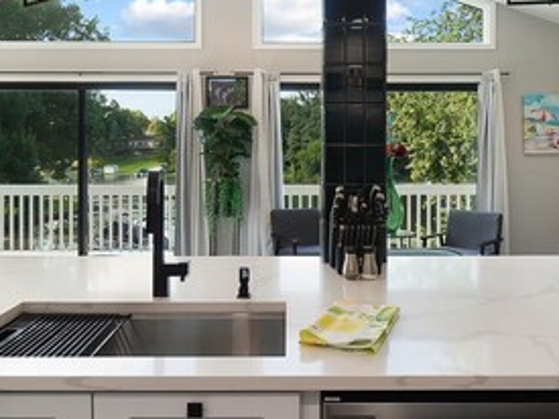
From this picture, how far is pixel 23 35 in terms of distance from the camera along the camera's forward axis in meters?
5.85

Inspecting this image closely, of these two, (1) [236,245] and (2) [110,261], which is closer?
(2) [110,261]

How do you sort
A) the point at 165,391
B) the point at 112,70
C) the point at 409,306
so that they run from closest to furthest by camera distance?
the point at 165,391
the point at 409,306
the point at 112,70

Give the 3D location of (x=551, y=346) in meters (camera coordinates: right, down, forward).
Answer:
(0.60, 0.30, 1.34)

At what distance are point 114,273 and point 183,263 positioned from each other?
0.38m

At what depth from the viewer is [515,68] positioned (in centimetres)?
579

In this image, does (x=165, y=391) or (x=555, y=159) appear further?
(x=555, y=159)

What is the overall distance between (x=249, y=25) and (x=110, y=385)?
5.02 m

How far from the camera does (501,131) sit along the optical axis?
5758 millimetres

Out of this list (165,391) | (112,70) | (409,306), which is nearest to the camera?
(165,391)

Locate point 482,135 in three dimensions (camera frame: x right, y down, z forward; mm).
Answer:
(2009, -746, 5836)

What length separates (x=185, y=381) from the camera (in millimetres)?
1218

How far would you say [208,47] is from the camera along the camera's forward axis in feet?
19.0

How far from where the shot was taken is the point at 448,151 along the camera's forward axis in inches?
236

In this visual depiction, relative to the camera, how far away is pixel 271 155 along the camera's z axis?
19.0 ft

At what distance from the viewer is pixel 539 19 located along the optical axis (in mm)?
5731

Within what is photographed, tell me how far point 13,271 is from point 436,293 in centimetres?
145

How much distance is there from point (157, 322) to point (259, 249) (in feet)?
13.5

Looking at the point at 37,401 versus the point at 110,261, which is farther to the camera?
the point at 110,261

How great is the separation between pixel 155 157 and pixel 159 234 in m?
4.27

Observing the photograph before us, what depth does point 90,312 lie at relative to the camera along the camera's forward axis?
180cm

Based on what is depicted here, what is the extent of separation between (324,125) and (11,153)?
472 centimetres

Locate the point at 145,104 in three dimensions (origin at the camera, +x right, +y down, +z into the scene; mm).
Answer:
(-1319, -1050, 5905)
